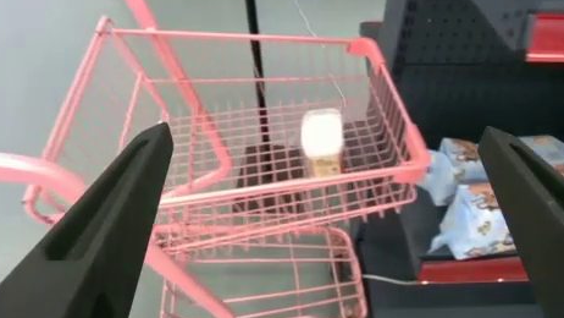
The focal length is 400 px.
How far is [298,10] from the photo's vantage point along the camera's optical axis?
2.26m

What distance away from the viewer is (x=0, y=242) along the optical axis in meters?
1.32

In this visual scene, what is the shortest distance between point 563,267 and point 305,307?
3.444 ft

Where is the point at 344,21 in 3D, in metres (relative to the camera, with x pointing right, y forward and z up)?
(0.341, 2.167, 0.739)

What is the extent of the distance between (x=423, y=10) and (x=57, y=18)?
2.18 meters

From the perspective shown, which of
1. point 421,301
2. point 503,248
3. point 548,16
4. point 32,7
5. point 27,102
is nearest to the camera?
point 548,16

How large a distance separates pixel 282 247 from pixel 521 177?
44.13 inches

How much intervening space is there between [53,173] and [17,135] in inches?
60.12

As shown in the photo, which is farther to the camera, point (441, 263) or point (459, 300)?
point (459, 300)

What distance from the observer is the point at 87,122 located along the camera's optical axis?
167.3 cm

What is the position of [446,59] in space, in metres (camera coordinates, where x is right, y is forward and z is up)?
(0.291, 0.703, 0.176)

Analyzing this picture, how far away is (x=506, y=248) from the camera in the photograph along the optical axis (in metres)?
0.61

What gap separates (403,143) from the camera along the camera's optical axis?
2.005 feet

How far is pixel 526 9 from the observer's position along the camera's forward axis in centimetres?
33.8

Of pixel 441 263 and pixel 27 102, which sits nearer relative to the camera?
pixel 441 263

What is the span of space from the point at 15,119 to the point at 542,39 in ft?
6.25

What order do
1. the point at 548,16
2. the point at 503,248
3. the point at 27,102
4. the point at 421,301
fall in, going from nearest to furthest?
1. the point at 548,16
2. the point at 503,248
3. the point at 421,301
4. the point at 27,102

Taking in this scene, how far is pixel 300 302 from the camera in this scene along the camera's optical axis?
3.566 feet

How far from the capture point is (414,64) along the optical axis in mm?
709

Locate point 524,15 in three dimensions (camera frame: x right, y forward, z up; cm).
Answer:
(21.1, 34.1, 12.4)

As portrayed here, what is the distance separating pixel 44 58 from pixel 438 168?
1.98m

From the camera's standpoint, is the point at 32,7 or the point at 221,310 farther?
the point at 32,7

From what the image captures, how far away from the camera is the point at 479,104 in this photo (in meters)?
0.78
